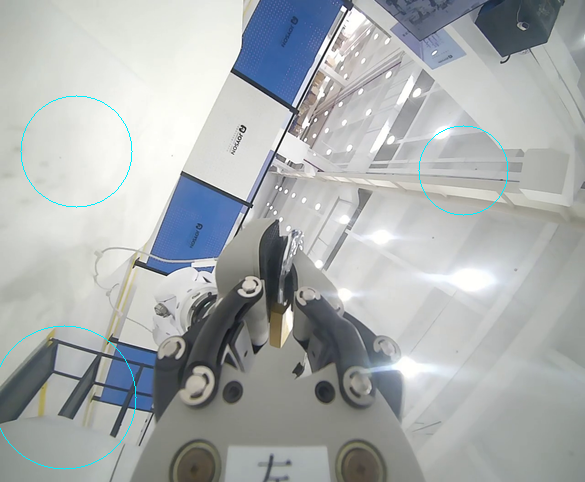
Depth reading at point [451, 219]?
6.14 metres.
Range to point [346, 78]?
10.94 metres.
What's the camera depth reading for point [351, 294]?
8.19 metres.
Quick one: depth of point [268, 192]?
12.24 metres.
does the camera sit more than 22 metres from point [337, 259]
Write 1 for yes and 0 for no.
0
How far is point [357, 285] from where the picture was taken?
8.11 metres.
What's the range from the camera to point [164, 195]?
0.56 metres.
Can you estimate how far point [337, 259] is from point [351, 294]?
1.65 metres.
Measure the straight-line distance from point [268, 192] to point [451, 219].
8.59 metres.
